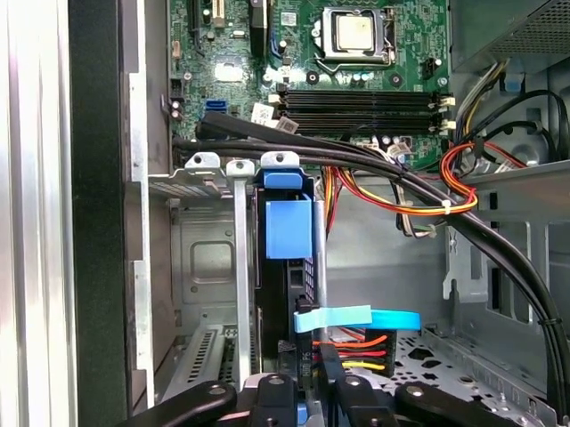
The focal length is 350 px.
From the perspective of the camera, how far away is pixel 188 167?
155 millimetres

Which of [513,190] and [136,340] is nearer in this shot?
[136,340]

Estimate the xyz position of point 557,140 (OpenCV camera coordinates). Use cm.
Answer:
(25.7, -7.3, 32.9)

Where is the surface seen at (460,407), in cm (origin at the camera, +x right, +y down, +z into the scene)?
(4.8, 5.2, 9.5)

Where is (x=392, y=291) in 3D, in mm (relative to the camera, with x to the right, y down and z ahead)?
(100, 69, 329)

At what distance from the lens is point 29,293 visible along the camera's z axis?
0.299 metres

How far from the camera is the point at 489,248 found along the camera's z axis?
0.727 ft

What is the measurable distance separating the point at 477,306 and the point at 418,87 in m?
0.198

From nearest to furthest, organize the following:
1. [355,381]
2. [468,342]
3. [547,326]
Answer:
[355,381] → [547,326] → [468,342]

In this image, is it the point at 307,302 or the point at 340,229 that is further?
the point at 340,229

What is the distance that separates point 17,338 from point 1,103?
201mm

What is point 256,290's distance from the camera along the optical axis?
0.163 m

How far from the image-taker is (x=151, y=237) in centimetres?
24.3

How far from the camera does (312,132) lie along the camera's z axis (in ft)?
0.982

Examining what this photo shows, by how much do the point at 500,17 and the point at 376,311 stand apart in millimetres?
252

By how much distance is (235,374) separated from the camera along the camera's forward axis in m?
0.213

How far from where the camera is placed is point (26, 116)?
29.9 centimetres

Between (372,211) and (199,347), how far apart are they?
0.624 ft

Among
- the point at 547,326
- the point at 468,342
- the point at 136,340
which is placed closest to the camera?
the point at 136,340

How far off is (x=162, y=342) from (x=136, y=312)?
0.377 ft

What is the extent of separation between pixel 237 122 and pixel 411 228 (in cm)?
15.3

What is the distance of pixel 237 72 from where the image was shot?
0.982ft
